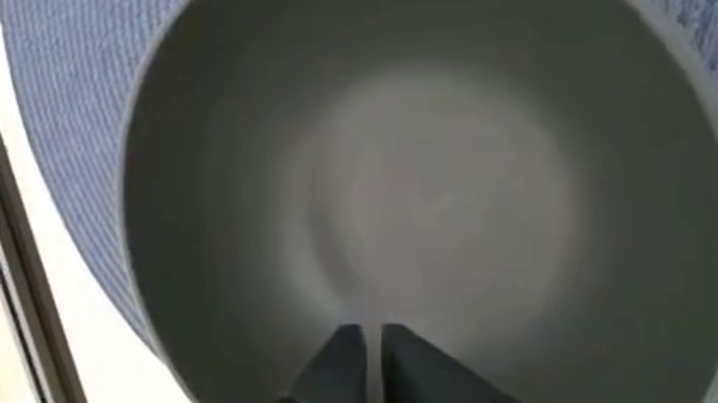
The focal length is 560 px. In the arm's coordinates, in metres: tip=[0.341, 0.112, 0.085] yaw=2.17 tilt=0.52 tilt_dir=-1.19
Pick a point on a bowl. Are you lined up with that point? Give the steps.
Bowl: at (450, 190)
Spot straight below the gripper: (465, 258)
Offset right in the image: about -0.006 m
Offset up in the image: about 0.021 m
Image right, in the arm's axes = (cos(yaw), sin(yaw)) = (cos(2.17), sin(2.17)) = (-0.564, 0.826)
Image up, in the arm's axes = (-sin(yaw), cos(yaw)) = (-0.826, -0.564)
Move = offset right * image right + offset up * image up = -0.006 * (-0.564, 0.826) + 0.021 * (-0.826, -0.564) = (-0.014, -0.017) m
Goal = tip + move = (0.341, 0.112) + (-0.014, -0.017) = (0.327, 0.095) m
Distance to move = sqrt((-0.014)^2 + (-0.017)^2) = 0.022 m
Lined up (within 0.02 m)? 0.022 >= 0.02, so no
